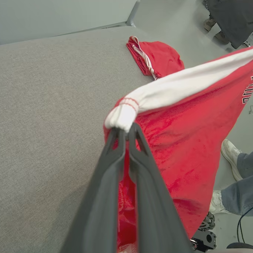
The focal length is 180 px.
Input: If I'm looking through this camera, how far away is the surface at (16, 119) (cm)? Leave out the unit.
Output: 31.9
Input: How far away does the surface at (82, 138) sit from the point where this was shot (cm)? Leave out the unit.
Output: 36.1
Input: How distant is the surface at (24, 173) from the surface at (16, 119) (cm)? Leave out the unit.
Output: 10.1
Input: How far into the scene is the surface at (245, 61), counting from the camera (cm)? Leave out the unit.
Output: 18.1
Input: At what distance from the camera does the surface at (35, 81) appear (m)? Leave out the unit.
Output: 0.372
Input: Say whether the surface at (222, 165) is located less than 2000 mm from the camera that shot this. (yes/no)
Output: yes
